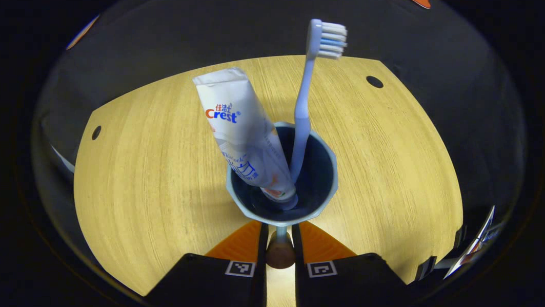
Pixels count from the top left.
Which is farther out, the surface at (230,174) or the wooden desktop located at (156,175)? the wooden desktop located at (156,175)
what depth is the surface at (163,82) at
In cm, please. 30.1cm
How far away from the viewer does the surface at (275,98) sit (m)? 0.281m
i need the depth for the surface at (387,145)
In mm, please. 248mm
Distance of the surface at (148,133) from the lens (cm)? 24.4cm
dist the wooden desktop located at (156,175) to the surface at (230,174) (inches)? 7.6in
